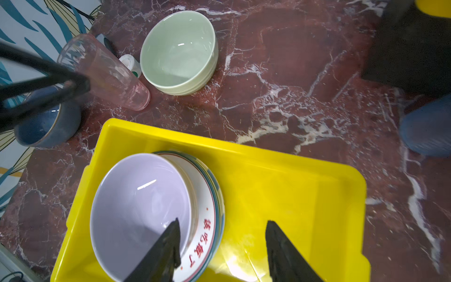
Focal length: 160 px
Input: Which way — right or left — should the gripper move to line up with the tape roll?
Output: left
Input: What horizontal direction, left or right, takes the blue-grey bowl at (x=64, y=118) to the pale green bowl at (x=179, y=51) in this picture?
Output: right
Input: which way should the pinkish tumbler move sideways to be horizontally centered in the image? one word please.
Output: right
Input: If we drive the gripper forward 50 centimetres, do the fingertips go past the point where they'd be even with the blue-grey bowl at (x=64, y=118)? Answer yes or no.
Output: yes
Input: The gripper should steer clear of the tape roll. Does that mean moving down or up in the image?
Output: down
